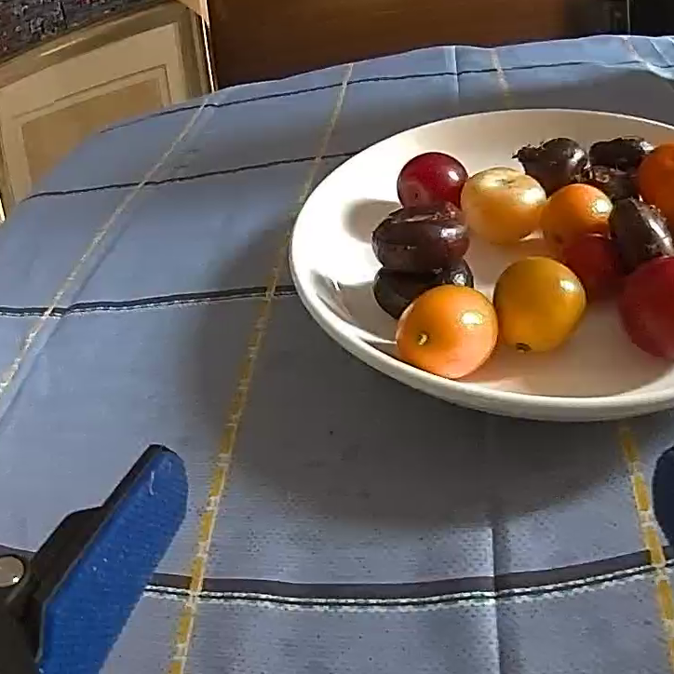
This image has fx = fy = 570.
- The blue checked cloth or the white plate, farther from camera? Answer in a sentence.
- Measured from the camera, the farther of the blue checked cloth and the white plate is the white plate.
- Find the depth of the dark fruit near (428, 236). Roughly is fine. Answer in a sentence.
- The camera is separated from the dark fruit near (428, 236) by 23 centimeters.
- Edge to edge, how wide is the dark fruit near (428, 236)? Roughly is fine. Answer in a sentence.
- The dark fruit near (428, 236) is approximately 4 centimeters in width.
